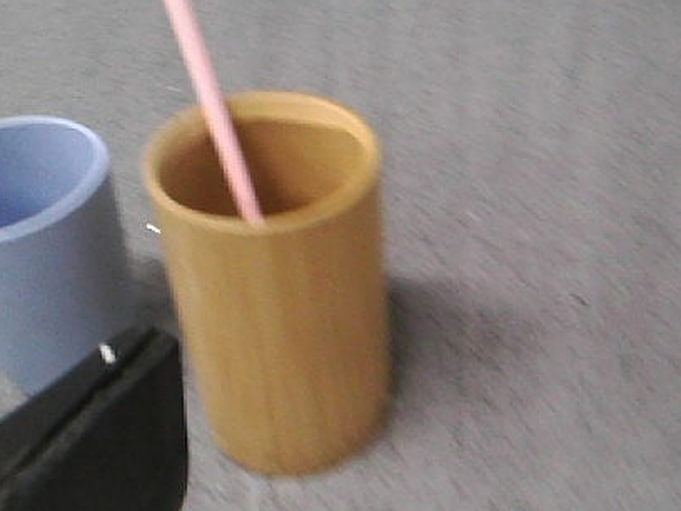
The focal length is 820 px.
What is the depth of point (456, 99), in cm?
56.6
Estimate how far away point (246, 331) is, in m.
0.284
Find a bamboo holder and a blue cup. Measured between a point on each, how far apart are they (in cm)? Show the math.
Bamboo holder: at (284, 289), depth: about 27.4 cm
Blue cup: at (7, 241), depth: about 29.4 cm
Difference across the image: about 10.3 cm
Depth difference = 29.4 - 27.4 = 2.0 cm
Total distance = sqrt(difference across the image^2 + depth difference^2) = sqrt(10.3^2 + 2.0^2) = 10.5 cm
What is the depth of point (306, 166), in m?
0.333
